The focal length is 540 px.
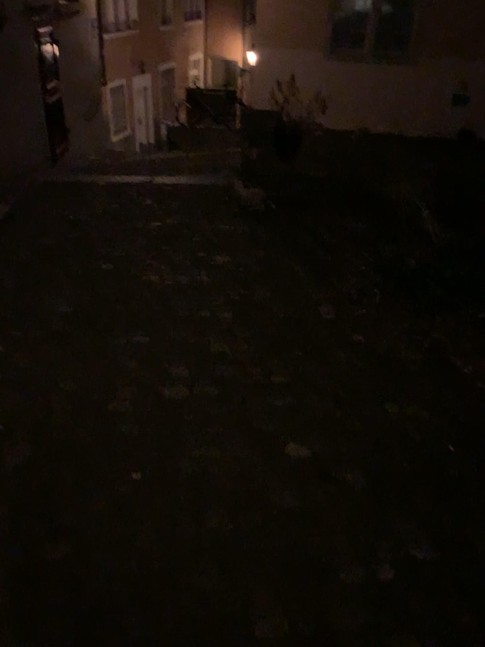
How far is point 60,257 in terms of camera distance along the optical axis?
3500 millimetres

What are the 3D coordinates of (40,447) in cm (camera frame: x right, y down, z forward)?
(-69, 45, 184)

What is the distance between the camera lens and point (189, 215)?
4.57 meters

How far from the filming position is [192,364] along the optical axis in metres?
2.39

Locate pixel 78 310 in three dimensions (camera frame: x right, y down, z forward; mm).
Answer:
(-854, -29, 2801)

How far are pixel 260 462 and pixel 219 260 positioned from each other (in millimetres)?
1968

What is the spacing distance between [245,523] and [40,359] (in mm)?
1250

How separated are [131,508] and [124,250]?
236 cm

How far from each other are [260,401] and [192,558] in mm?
791

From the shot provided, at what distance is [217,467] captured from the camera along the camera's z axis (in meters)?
1.81

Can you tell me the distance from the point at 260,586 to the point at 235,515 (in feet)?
0.81

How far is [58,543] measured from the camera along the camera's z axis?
1487 mm

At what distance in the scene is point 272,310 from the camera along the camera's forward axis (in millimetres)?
2941

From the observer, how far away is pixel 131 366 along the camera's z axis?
2344mm

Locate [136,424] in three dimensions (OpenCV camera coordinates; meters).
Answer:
(-0.39, 0.40, 1.99)

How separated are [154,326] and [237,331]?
421 millimetres

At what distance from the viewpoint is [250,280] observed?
3307 millimetres

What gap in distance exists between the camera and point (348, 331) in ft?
9.12
